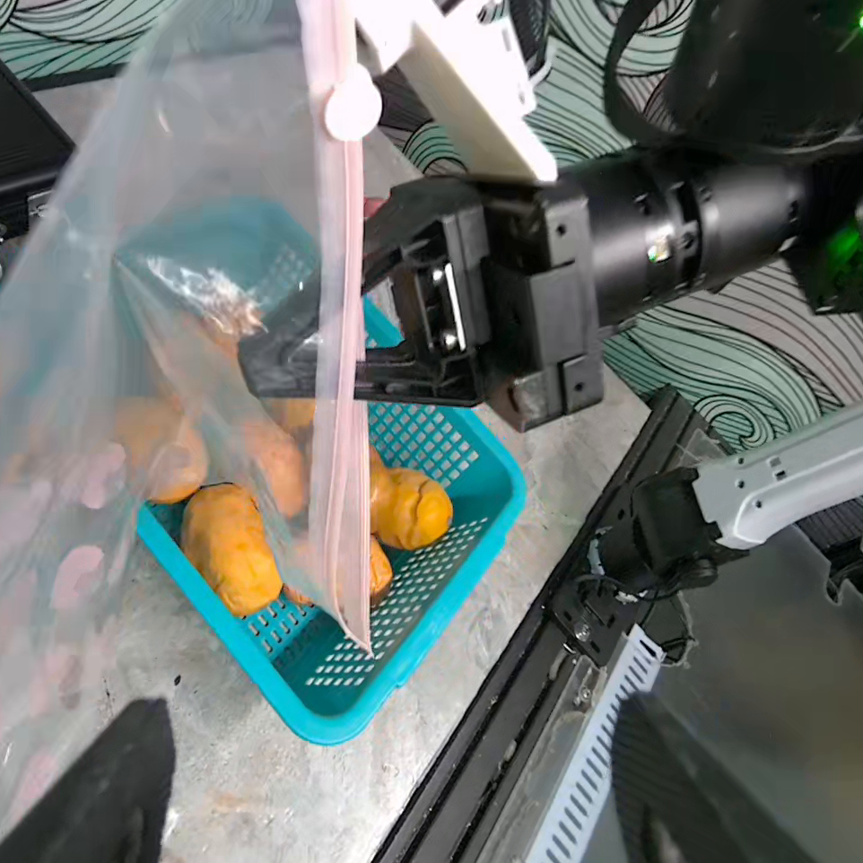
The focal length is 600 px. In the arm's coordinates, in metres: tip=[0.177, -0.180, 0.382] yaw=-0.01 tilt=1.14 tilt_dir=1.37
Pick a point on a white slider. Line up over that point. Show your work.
White slider: pixel (353, 106)
Spot straight below the gripper: (153, 811)
Offset right in the picture: about -0.018 m, after correcting for the viewing angle (in raw pixels, the point is right of the landing spot)
Offset up in the picture: about 0.120 m
Picture right, in the arm's axes = (cos(yaw), sin(yaw)) = (cos(-0.01), sin(-0.01)) = (1.000, -0.010)
Picture up, in the arm's axes = (-sin(yaw), cos(yaw)) = (0.010, 1.000)
Move = offset right * picture right + offset up * picture up = -0.018 * (1.000, -0.010) + 0.120 * (0.010, 1.000) = (-0.017, 0.120) m
Goal = tip + move = (0.177, -0.180) + (-0.017, 0.120) = (0.160, -0.060) m
Length of the move = sqrt((-0.017)^2 + 0.120^2) = 0.121 m
Already lined up (within 0.02 m)? 0.121 >= 0.02, so no
